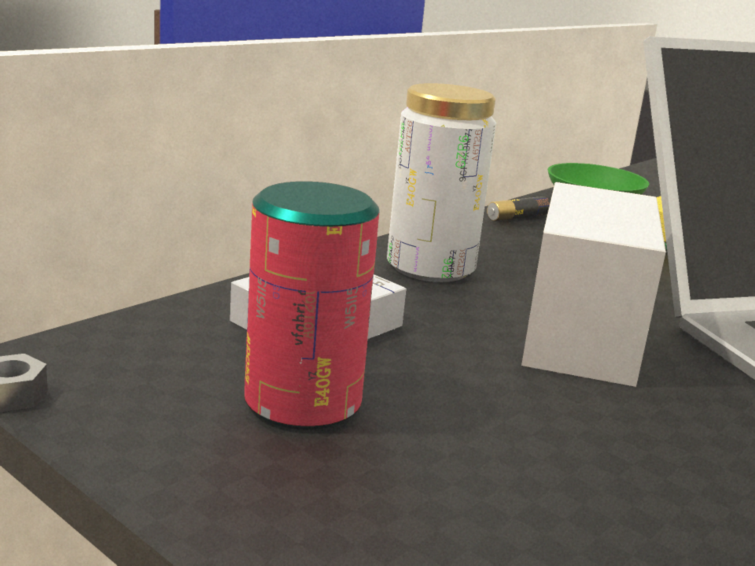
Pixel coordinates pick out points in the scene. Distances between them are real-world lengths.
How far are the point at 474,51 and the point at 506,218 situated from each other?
1.652ft

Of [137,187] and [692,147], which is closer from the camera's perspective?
[692,147]

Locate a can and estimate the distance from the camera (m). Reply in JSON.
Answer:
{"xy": [309, 303], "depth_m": 0.461}

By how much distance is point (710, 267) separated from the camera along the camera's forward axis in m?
0.68

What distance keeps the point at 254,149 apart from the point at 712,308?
56.3cm

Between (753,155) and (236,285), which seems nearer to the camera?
(236,285)

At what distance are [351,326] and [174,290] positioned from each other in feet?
1.92

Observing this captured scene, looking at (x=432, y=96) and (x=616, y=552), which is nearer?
(x=616, y=552)

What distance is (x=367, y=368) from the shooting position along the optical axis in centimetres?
56.7

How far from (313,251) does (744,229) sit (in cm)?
39.3

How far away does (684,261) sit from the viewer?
2.203 ft

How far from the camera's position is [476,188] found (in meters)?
0.69

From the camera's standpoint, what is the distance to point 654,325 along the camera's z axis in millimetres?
671

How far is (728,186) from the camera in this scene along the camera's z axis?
692 mm

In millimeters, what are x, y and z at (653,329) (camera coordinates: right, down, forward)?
(200, 34, 664)

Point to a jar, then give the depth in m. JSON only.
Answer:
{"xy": [441, 181], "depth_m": 0.677}

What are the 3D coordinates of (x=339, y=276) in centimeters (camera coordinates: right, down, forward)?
(-1.9, -0.3, 46.0)

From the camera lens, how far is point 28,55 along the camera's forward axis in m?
0.81

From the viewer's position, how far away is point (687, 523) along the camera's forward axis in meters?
0.45
